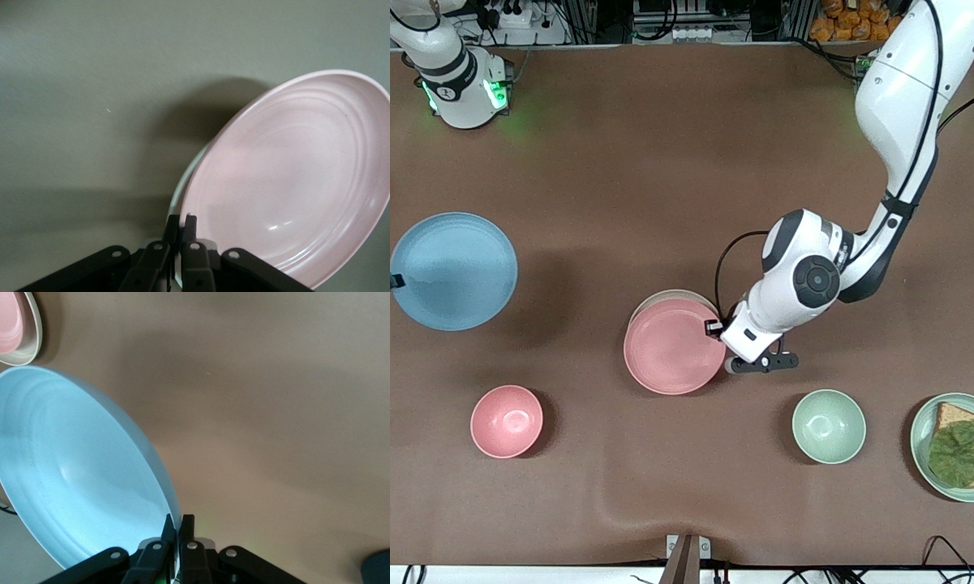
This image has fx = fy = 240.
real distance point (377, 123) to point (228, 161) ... 4.4 inches
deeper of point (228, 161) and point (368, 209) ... Point (368, 209)
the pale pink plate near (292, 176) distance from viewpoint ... 7.1 inches
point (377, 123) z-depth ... 6.6 inches
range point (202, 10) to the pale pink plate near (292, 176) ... 5.6 inches
